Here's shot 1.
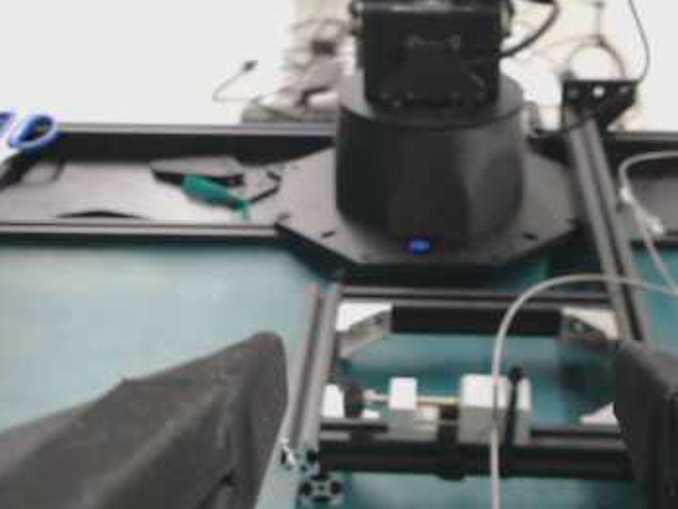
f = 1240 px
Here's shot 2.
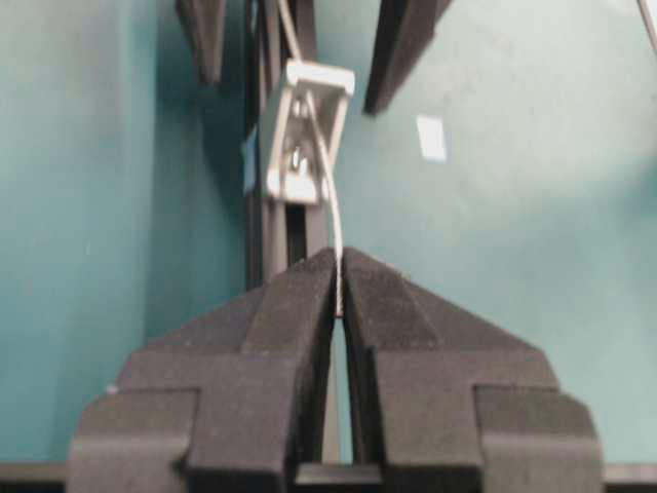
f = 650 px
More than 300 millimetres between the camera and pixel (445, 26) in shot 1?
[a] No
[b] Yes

[b] Yes

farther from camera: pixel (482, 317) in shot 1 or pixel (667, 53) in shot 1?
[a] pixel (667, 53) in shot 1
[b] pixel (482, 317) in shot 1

[a] pixel (667, 53) in shot 1

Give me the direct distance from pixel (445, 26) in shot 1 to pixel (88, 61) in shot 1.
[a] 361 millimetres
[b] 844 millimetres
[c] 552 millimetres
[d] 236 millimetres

[c] 552 millimetres

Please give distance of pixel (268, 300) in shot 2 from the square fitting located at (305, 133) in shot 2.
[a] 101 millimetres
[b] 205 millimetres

[a] 101 millimetres

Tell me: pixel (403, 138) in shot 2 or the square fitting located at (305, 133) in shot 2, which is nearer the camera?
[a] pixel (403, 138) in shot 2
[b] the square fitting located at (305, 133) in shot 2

[b] the square fitting located at (305, 133) in shot 2

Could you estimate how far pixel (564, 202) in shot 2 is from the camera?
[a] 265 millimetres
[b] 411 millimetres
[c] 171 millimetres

[a] 265 millimetres

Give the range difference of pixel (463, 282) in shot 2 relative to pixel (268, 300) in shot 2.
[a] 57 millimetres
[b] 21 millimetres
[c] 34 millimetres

[a] 57 millimetres

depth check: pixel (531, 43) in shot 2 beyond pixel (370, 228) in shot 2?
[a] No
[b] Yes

[b] Yes

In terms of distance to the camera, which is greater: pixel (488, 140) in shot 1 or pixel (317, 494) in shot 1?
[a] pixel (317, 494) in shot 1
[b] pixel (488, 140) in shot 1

[b] pixel (488, 140) in shot 1

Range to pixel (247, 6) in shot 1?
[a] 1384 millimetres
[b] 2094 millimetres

[a] 1384 millimetres

